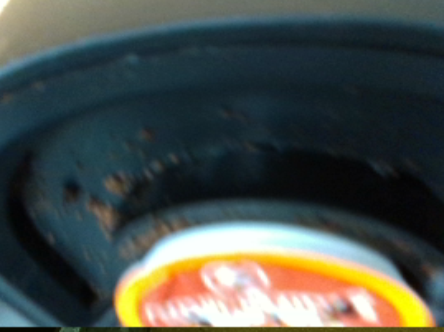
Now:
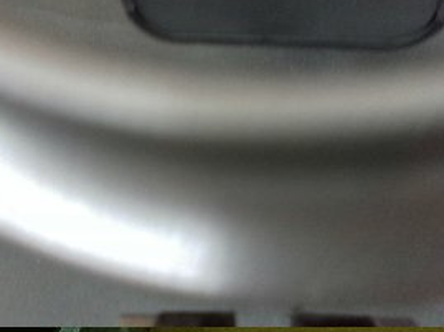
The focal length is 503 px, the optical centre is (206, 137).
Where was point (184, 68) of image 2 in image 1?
out of view
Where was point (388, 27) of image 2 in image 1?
out of view
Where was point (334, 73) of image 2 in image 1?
out of view
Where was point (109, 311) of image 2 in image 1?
out of view
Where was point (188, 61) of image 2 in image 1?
out of view
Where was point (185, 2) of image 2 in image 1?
out of view
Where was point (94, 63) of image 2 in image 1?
out of view
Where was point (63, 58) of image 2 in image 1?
out of view
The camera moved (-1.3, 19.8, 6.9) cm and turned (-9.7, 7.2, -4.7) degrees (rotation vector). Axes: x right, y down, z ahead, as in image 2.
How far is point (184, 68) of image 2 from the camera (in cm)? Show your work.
In image 1: out of view, so can't triangulate
Depth ≈ 33.2 cm
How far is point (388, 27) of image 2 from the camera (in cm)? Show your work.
In image 1: out of view, so can't triangulate
Depth ≈ 18.7 cm
